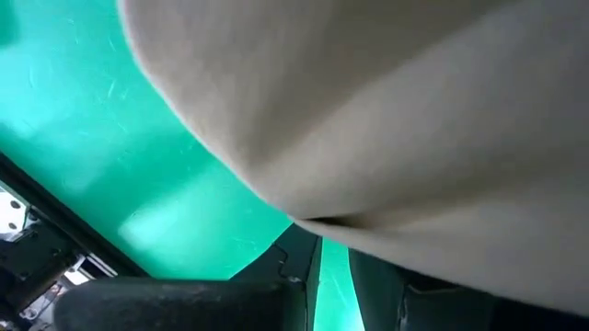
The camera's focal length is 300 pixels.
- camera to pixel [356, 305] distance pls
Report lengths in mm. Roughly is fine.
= 221
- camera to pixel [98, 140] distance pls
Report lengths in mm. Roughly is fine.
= 219
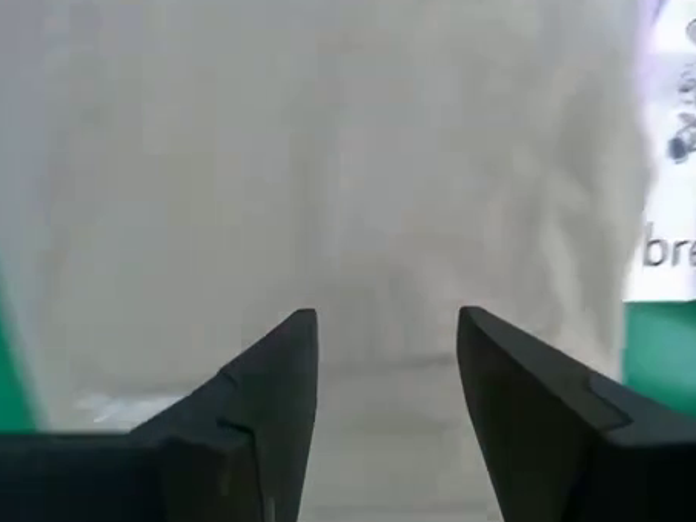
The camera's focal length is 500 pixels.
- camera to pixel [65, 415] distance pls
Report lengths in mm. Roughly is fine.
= 227
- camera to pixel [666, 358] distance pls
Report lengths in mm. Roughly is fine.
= 383
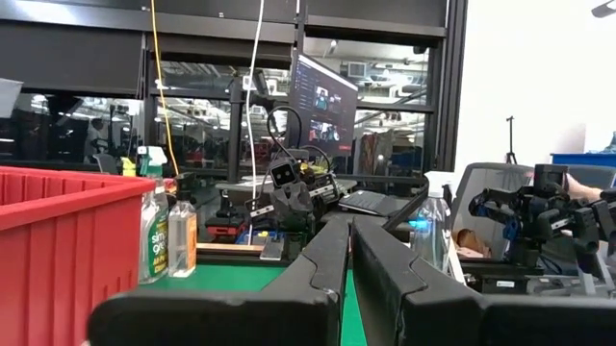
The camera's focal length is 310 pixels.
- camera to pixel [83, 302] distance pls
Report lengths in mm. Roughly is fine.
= 386
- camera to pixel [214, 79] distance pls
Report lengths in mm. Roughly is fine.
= 3495
